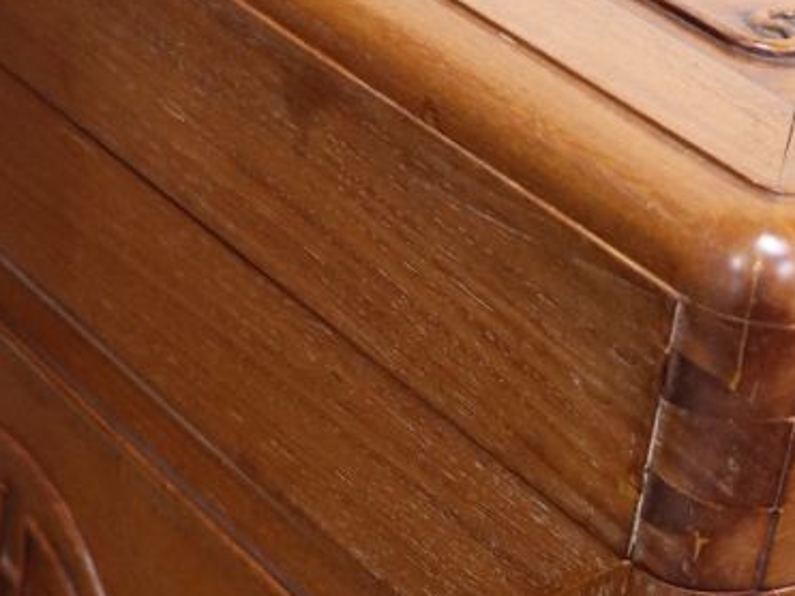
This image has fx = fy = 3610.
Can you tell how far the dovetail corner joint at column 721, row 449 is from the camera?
777 millimeters.

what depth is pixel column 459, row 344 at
824 millimeters.

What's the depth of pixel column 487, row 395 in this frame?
820 millimeters.

